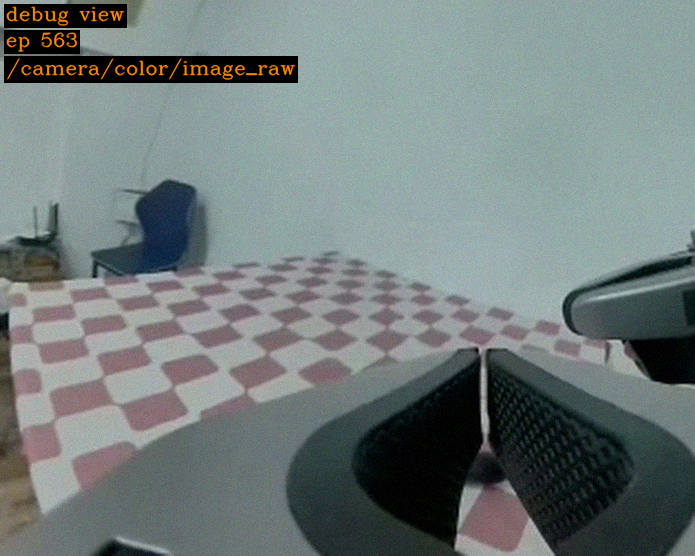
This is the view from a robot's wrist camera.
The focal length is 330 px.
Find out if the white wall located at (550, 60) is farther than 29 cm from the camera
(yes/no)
yes
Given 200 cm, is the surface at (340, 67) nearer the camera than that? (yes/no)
yes
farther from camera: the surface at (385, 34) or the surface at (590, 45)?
That would be the surface at (385, 34).
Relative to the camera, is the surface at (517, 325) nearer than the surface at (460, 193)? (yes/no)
yes
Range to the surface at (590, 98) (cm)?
Roughly 60.8 cm.
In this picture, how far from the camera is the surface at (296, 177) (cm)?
About 137.0 cm.
